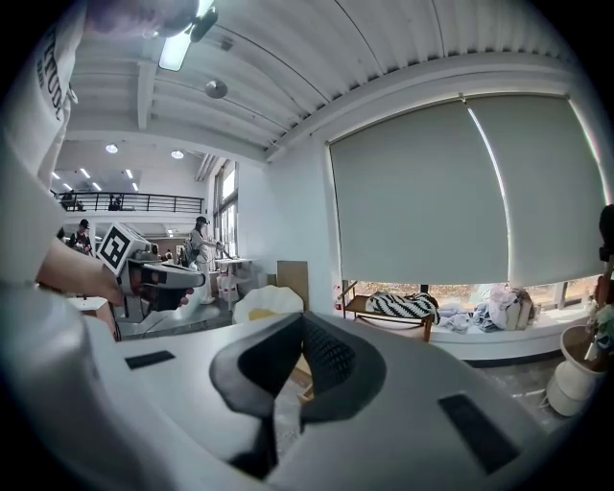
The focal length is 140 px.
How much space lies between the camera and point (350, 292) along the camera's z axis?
1.573m

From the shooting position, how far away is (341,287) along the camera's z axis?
1.682 meters

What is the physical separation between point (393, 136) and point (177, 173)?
8456 mm

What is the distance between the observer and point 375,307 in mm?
978

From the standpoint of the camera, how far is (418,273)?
1.134m

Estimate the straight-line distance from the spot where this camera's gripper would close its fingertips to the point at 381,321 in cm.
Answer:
145.6

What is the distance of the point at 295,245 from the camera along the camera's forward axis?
1940 millimetres

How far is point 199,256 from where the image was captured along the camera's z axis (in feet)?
6.946

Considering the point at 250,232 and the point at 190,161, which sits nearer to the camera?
the point at 250,232

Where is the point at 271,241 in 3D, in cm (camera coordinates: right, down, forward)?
(-55.6, -4.3, 233.0)

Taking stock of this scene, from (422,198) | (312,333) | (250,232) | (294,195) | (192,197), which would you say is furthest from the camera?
(192,197)

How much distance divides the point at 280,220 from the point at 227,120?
161.6 centimetres

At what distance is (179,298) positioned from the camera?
0.652ft

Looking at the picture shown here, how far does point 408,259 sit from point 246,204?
2.974m

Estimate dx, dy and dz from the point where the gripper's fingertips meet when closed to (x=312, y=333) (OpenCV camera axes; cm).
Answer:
(1.2, 0.9, -1.6)

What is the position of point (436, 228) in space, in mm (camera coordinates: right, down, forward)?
(1164, -134, 1020)

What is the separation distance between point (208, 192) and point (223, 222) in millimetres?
2270

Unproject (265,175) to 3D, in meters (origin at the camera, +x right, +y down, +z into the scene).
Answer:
(-0.708, -1.215, 2.396)

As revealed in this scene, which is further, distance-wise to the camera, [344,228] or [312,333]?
[344,228]

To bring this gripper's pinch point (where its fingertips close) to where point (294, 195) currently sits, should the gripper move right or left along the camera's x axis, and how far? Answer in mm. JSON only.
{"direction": "left", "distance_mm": 142}

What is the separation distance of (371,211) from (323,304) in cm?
119.9

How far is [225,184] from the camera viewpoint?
4.796 m

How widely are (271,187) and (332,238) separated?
1.407m

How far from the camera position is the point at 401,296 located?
3.413 feet

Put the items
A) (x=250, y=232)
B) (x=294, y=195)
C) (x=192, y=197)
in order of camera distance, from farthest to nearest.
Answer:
(x=192, y=197) → (x=250, y=232) → (x=294, y=195)

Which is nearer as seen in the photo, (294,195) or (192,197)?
(294,195)

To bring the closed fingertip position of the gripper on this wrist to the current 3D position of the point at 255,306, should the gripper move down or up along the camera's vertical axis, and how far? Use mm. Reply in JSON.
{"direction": "down", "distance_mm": 779}
